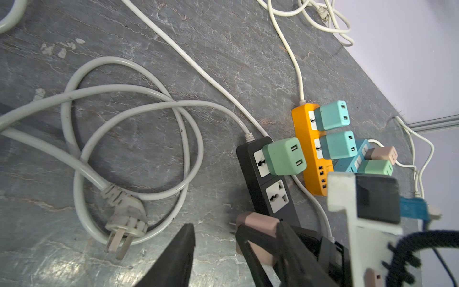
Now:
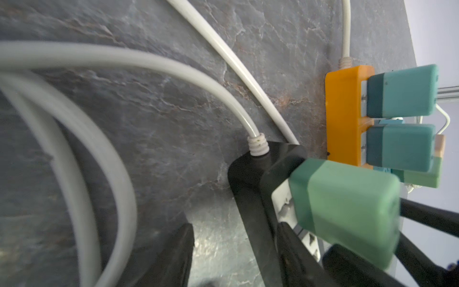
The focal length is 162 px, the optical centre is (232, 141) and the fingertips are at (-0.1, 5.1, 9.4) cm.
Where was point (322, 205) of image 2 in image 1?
[273, 154]
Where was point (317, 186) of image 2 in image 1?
[270, 147]
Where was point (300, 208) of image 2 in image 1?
[268, 162]
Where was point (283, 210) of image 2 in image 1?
[260, 163]
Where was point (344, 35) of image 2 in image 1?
[299, 89]
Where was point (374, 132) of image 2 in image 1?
[322, 138]
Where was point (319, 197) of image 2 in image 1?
[271, 151]
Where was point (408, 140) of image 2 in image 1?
[337, 140]
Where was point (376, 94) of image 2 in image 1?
[319, 118]
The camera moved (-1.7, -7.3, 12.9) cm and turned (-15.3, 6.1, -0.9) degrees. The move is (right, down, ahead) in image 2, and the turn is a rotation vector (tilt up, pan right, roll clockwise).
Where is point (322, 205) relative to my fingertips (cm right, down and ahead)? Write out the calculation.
Match in image 1: (273, 154)
Lens distortion: small
Corrected for the turn = (273, 154) rotated by (15.3, -6.1, 0.9) degrees = (256, 111)
Parallax in y = 111 - 205 = -94 px
Pixels from centre = 111 - 141 = -30 px
Depth = (focal length · move down - pixels from centre · move ahead) / parallax = (162 · (-7.3) - (-30) · 12.9) / (-94) = (-1182.6 - (-387)) / (-94) = -795.6 / (-94) = 8.5 cm
Right of the camera = (x - centre x) · depth / focal length = (322 - 232) · 8.5 / 162 = 4.7 cm
Down from the camera = (y - centre y) · depth / focal length = (205 - 141) · 8.5 / 162 = 3.4 cm
Offset = (right, down, depth) - fingertips = (4.7, 3.4, 8.5) - (-0.1, 5.1, 9.4) = (4.8, -1.7, -0.9) cm
Between the fingers? no
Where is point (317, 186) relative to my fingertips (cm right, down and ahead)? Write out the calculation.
Match in image 1: (270, 147)
Lens distortion: small
Corrected for the turn = (270, 147) rotated by (15.3, -6.1, 0.9) degrees = (253, 104)
Parallax in y = 104 - 186 = -82 px
Pixels from centre = 104 - 141 = -37 px
Depth = (focal length · move down - pixels from centre · move ahead) / parallax = (162 · (-7.3) - (-37) · 12.9) / (-82) = (-1182.6 - (-477.3)) / (-82) = -705.3 / (-82) = 8.6 cm
Right of the camera = (x - centre x) · depth / focal length = (317 - 232) · 8.6 / 162 = 4.5 cm
Down from the camera = (y - centre y) · depth / focal length = (186 - 141) · 8.6 / 162 = 2.4 cm
Offset = (right, down, depth) - fingertips = (4.5, 2.4, 8.6) - (-0.1, 5.1, 9.4) = (4.6, -2.7, -0.8) cm
Between the fingers? no
